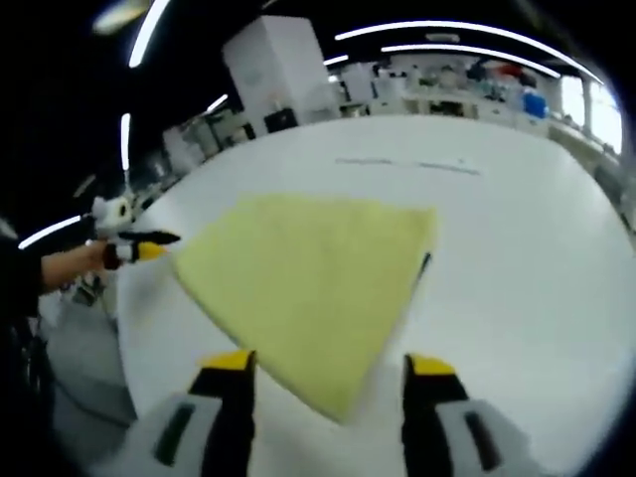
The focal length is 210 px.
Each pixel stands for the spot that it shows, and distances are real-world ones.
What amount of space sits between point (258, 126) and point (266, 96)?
1.822 feet

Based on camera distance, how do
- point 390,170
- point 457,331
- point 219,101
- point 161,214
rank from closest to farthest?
point 457,331 → point 390,170 → point 161,214 → point 219,101

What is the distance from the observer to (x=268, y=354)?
154 millimetres

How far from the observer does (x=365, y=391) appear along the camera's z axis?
0.12 meters

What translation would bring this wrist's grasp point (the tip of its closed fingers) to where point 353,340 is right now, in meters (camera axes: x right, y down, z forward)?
(0.009, 0.006, 0.018)

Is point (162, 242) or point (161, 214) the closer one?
point (162, 242)

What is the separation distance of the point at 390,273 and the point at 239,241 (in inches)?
8.66

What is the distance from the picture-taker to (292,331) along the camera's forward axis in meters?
0.17

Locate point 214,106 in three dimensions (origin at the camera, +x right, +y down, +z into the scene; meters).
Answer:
(-3.191, -4.351, 4.169)

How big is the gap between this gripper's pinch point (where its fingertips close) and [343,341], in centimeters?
2.1

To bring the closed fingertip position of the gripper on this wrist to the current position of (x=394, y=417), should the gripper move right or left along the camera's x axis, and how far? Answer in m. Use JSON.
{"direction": "right", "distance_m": 0.032}

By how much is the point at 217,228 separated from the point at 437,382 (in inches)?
15.63

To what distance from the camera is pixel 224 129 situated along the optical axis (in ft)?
15.62

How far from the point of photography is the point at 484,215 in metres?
0.20

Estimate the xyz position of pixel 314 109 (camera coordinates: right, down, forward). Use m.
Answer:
(-0.143, -1.961, 2.247)

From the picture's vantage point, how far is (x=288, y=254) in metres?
0.24

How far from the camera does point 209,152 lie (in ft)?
15.97

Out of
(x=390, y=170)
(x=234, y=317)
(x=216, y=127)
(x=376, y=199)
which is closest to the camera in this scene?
(x=234, y=317)

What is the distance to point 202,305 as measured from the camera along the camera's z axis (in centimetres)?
21.9

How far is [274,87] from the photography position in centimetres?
206.0

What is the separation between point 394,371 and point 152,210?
1473 mm

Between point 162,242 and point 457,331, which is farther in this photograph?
point 162,242

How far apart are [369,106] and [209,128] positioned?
5.25 m

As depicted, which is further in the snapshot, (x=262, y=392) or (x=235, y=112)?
(x=235, y=112)

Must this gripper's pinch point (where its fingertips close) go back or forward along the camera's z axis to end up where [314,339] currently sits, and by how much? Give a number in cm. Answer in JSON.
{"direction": "forward", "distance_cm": 2.7}

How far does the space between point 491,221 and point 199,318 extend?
36.4cm

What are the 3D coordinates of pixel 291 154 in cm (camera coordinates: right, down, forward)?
(-10.6, -32.8, 59.5)
